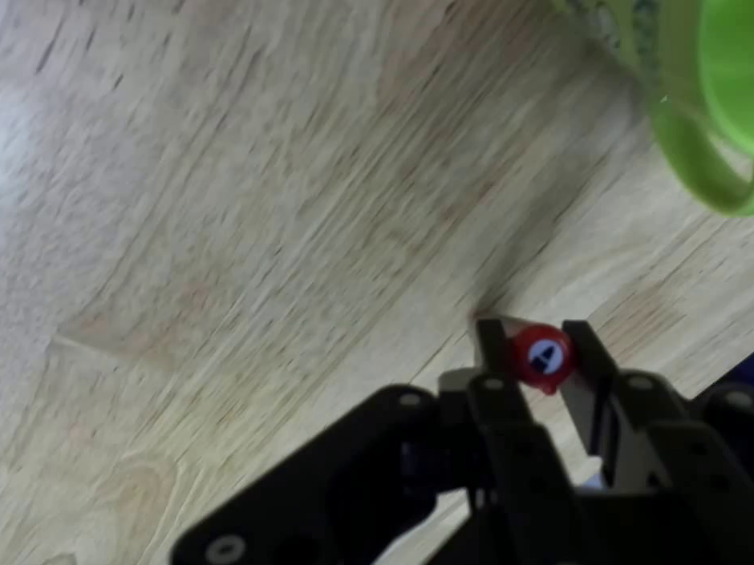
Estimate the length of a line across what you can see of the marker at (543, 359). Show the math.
True size ≈ 1.9 cm
Opposite edges: (539, 324), (547, 393)
Apparent size = √((547 - 539)² + (393 - 324)²) = 69 px
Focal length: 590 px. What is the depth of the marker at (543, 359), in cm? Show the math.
Distance from the camera = focal length × true size / apparent size = 590 × 1.9 / 69 = 16.2 cm
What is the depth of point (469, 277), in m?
0.267
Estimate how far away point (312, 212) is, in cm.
22.8
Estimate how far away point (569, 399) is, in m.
0.162
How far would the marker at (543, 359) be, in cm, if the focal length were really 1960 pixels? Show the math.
Distance from the camera = focal length × true size / apparent size = 1960 × 1.9 / 69 = 54.0 cm
